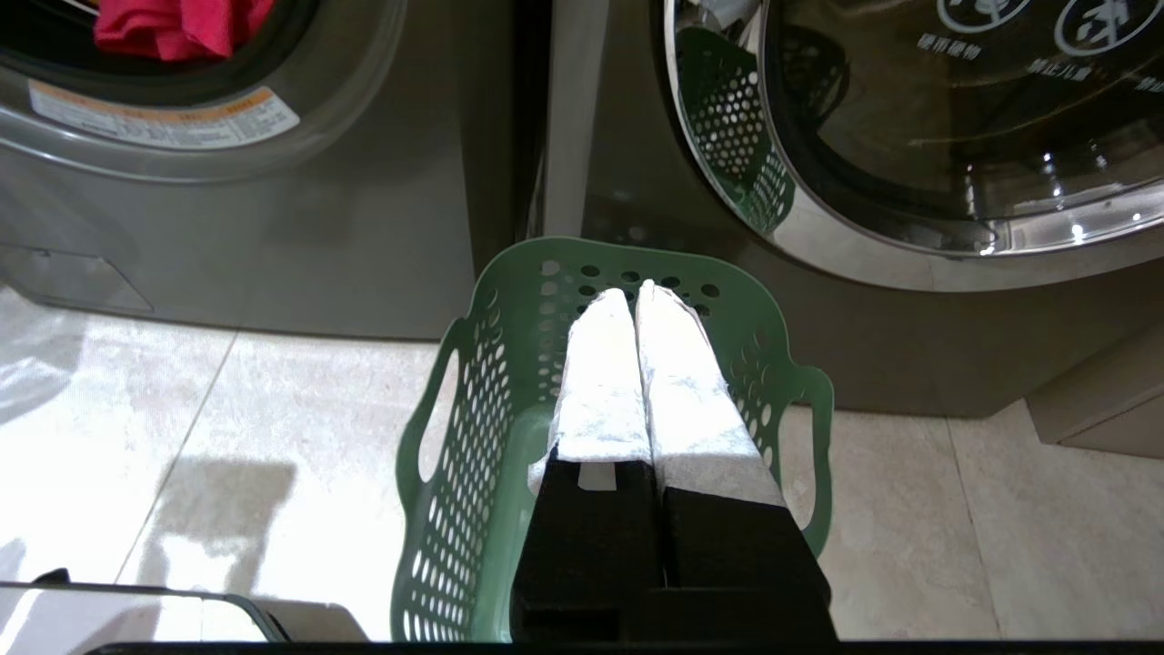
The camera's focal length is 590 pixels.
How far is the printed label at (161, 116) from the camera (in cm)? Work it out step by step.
Real span ≈ 24.8 cm
Endpoints: (37, 113), (298, 120)
Span in pixels = √((298 - 37)² + (120 - 113)²) = 261 px
Distance = focal length · real span / span in pixels = 590 · 24.8 / 261 = 56.1 cm
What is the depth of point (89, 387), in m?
0.75
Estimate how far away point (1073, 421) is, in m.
0.80
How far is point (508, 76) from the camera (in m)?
0.49
